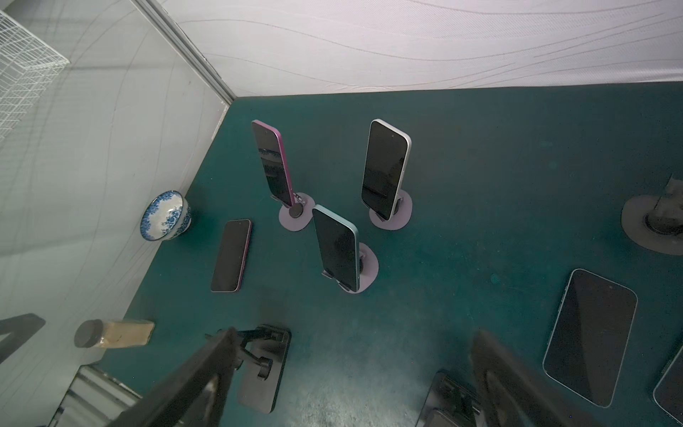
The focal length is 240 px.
1. Compute the depth of pixel (146, 68) in camera coordinates. I need it in cm.
56.6 centimetres
2. Give me the depth of pixel (344, 135). I need it in cm.
59.1 centimetres
3. Pixel (623, 388) is it farther from camera than pixel (259, 237)?
no
4. how far apart pixel (285, 168) and pixel (257, 117)
I need it in cm.
40.2 centimetres
5. Depth of pixel (257, 117) from the viewer in cm?
71.5 centimetres
6. Tell me the distance from the viewpoint to pixel (368, 57). I need it in cm.
54.7 centimetres
